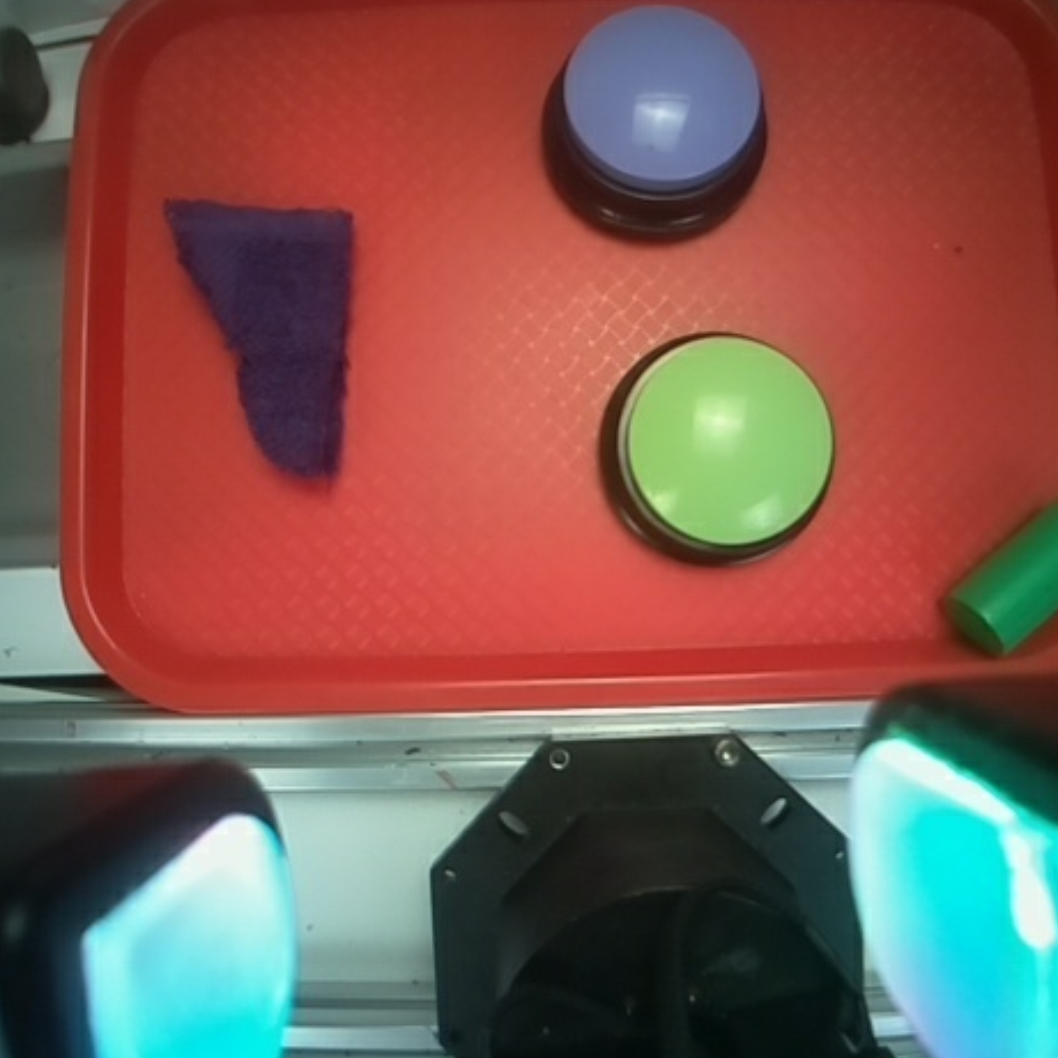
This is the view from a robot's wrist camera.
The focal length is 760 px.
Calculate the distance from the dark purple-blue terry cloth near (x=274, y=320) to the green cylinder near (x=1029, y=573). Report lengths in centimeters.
I'd say 30.0 centimeters.
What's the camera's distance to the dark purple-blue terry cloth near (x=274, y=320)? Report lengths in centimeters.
Close to 28.5 centimeters.
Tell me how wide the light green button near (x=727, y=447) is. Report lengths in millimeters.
Probably around 73 millimeters.
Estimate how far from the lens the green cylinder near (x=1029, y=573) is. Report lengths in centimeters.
The camera is 27.8 centimeters from the green cylinder near (x=1029, y=573).
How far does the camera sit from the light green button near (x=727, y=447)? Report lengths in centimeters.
Somewhere near 26.2 centimeters.
